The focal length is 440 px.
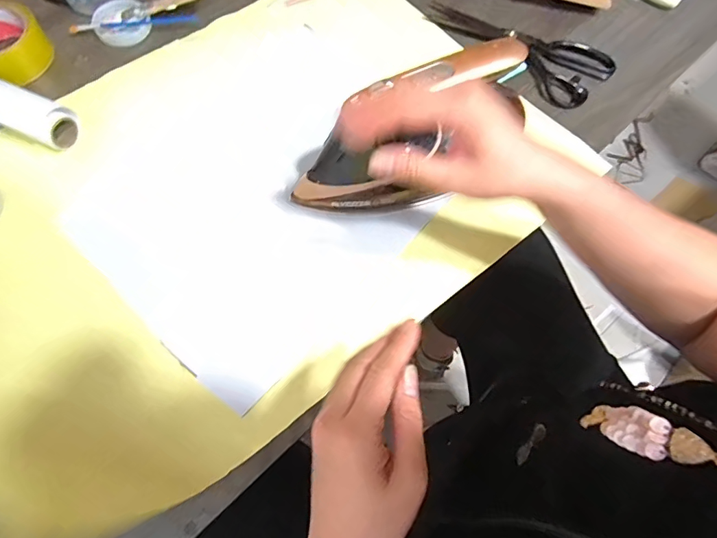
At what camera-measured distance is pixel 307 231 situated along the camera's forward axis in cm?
48.4

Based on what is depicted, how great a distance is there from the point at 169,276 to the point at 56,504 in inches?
8.46

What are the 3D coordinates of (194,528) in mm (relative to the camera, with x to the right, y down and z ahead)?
(-138, 218, 369)

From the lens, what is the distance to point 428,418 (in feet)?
3.561

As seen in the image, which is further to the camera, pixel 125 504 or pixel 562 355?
pixel 562 355

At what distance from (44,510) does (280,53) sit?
1.690 feet

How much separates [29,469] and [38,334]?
0.140 metres

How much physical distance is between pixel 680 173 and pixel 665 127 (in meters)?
0.206

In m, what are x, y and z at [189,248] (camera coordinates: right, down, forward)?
(-0.181, -0.022, 0.463)

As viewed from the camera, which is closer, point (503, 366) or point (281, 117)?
point (281, 117)

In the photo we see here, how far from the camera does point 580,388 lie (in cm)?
56.7

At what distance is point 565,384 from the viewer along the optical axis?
573mm

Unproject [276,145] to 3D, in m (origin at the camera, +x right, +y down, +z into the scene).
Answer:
(-0.096, -0.142, 0.503)

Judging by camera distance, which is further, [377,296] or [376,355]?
[377,296]

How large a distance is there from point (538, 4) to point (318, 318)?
522 millimetres

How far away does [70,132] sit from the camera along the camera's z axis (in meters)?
0.466

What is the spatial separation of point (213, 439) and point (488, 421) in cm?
28.2

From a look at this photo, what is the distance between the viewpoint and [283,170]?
49.6 centimetres

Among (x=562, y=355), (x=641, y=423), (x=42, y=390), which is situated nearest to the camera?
(x=641, y=423)

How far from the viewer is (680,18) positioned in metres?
0.624

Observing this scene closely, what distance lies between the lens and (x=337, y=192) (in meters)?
0.462

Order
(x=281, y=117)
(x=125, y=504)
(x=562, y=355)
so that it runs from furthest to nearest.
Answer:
(x=562, y=355)
(x=281, y=117)
(x=125, y=504)

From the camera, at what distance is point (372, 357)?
290 mm
